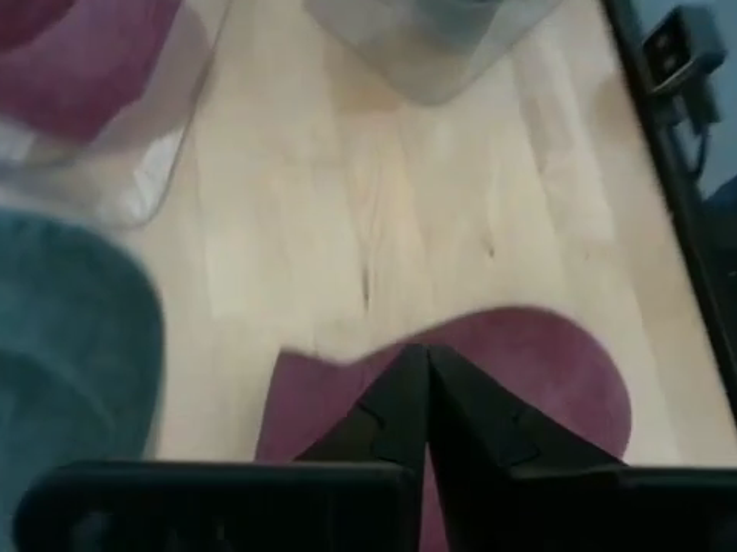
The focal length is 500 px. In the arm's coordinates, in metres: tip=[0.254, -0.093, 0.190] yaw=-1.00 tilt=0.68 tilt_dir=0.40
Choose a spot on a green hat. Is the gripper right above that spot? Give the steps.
Green hat: at (5, 353)
Where the gripper would land: (350, 416)
Error right in the picture ≈ -0.171 m
Error up in the picture ≈ 0.026 m
Picture right, in the arm's axes = (cos(yaw), sin(yaw)) = (cos(-1.00), sin(-1.00)) = (0.540, -0.841)
Picture up, in the arm's axes = (-sin(yaw), cos(yaw)) = (0.841, 0.540)
Move = error right × picture right + error up × picture up = -0.171 × (0.540, -0.841) + 0.026 × (0.841, 0.540) = (-0.070, 0.158) m
Goal = tip + move = (0.254, -0.093) + (-0.070, 0.158) = (0.184, 0.065) m
Length of the move = √((-0.070)² + 0.158²) = 0.173 m
Lined up (within 0.02 m)? 0.173 ≥ 0.02, so no
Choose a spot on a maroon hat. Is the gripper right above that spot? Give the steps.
Maroon hat: at (340, 382)
Where the gripper would land: (350, 416)
Error right in the picture ≈ -0.007 m
Error up in the picture ≈ 0.019 m
Picture right, in the arm's axes = (cos(yaw), sin(yaw)) = (cos(-1.00), sin(-1.00)) = (0.540, -0.841)
Picture up, in the arm's axes = (-sin(yaw), cos(yaw)) = (0.841, 0.540)
Move = error right × picture right + error up × picture up = -0.007 × (0.540, -0.841) + 0.019 × (0.841, 0.540) = (0.012, 0.016) m
Goal = tip + move = (0.254, -0.093) + (0.012, 0.016) = (0.266, -0.077) m
Length of the move = √(0.012² + 0.016²) = 0.02000 m
Lined up (within 0.02 m)? 0.02000 ≥ 0.02, so no
